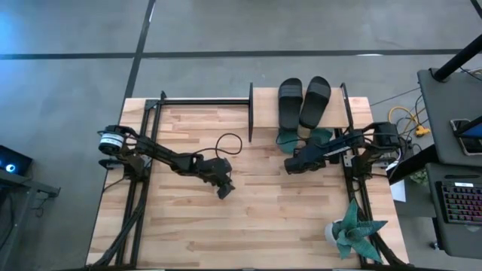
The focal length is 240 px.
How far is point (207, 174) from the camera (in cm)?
85.5
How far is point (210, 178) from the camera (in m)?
0.911
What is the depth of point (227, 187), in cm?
89.2
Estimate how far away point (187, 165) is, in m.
0.836
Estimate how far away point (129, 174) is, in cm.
90.3
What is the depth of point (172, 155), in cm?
79.6
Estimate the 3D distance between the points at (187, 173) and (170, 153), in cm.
9.7
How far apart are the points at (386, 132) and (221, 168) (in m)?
0.528
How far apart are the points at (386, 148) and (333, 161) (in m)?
0.299
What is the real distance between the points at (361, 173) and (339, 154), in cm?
10.3
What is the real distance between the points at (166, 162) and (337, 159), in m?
0.646
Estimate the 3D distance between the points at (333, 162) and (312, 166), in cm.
18.2
